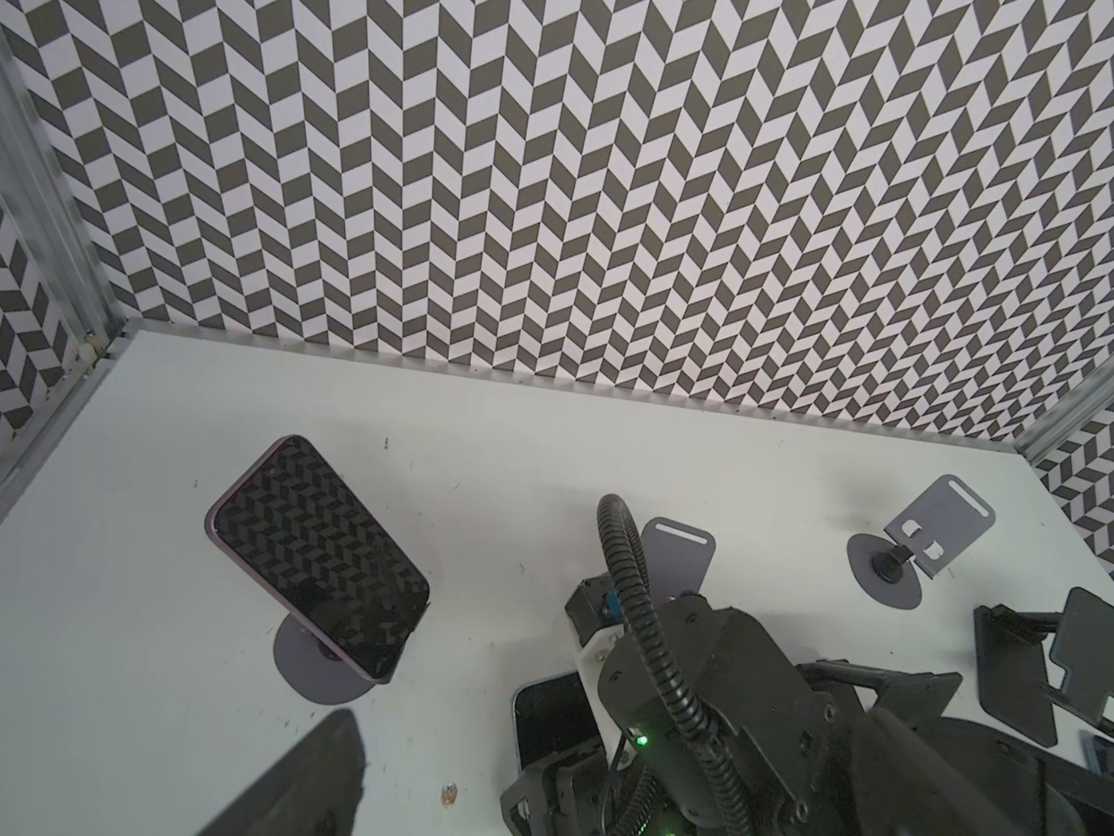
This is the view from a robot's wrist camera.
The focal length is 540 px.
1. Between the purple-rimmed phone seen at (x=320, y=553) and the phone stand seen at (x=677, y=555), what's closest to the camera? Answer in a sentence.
Of the purple-rimmed phone seen at (x=320, y=553) and the phone stand seen at (x=677, y=555), the one in front from the camera's view is the purple-rimmed phone.
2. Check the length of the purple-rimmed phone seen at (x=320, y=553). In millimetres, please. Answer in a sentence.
The actual length of the purple-rimmed phone seen at (x=320, y=553) is close to 149 millimetres.
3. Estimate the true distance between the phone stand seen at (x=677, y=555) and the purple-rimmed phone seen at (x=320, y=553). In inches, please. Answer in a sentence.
The distance of the phone stand seen at (x=677, y=555) from the purple-rimmed phone seen at (x=320, y=553) is about 9.7 inches.
